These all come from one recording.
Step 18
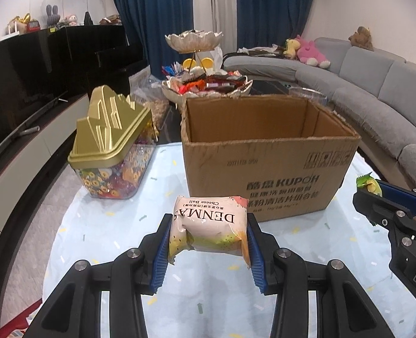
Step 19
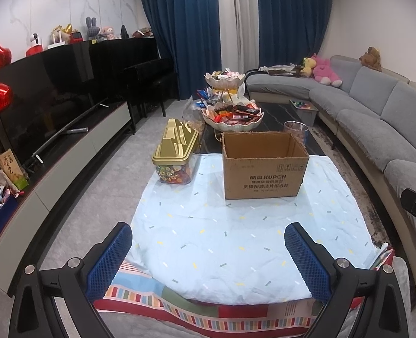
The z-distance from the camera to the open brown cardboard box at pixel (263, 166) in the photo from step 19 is 464 millimeters.
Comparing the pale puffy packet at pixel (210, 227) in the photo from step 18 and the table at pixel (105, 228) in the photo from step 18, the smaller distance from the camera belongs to the pale puffy packet.
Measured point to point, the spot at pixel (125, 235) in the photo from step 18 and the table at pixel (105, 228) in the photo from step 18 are 45 millimeters apart.
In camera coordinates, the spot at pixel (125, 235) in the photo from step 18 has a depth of 262 millimeters.
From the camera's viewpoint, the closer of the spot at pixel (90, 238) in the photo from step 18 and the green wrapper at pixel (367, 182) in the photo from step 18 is the green wrapper at pixel (367, 182) in the photo from step 18.
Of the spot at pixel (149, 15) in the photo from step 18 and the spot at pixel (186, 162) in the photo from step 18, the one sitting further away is the spot at pixel (149, 15) in the photo from step 18.
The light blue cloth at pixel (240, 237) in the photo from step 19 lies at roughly 444 millimeters from the camera.
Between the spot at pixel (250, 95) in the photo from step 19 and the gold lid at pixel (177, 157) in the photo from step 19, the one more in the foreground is the gold lid at pixel (177, 157) in the photo from step 19.
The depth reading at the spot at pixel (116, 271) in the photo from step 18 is 61 millimeters.
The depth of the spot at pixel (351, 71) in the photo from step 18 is 1297 millimeters.
